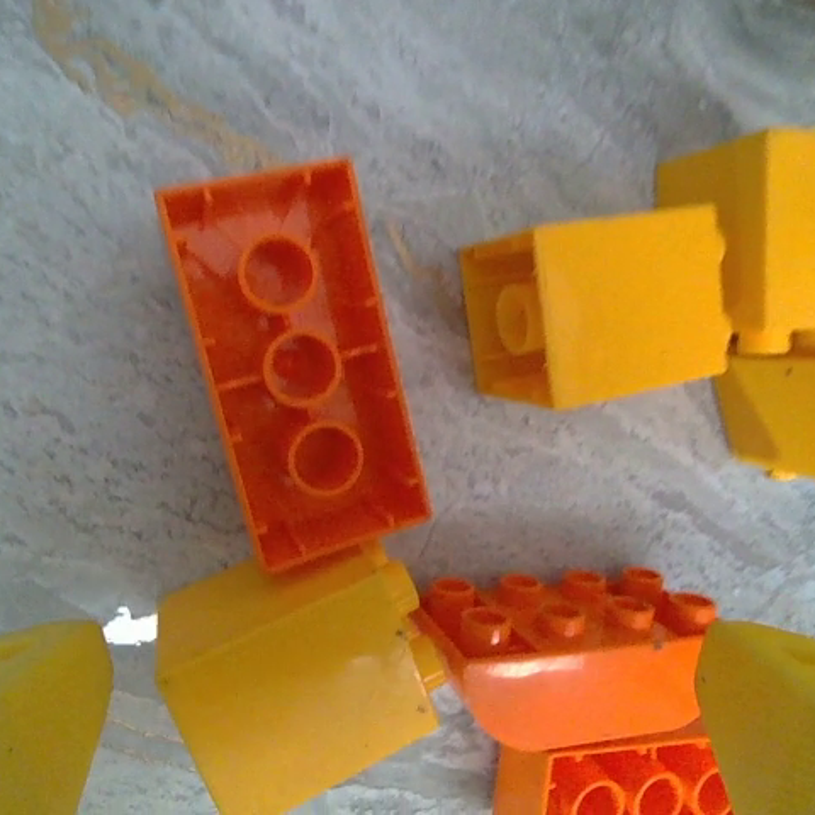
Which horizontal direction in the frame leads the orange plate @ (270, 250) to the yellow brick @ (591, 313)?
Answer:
right
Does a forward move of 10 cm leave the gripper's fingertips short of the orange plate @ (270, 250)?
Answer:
No
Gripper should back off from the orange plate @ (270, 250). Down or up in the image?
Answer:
down
